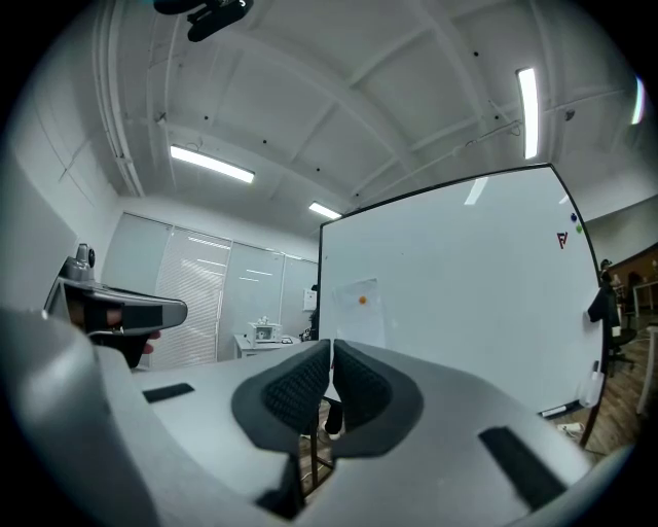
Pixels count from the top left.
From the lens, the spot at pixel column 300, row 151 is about 247 centimetres away.
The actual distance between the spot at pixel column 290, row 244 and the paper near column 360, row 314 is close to 342 centimetres.
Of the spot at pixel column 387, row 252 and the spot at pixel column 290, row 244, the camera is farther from the spot at pixel column 290, row 244.
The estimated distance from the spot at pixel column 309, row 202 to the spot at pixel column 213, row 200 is 219 centimetres.
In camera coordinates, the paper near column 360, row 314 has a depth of 62 centimetres.
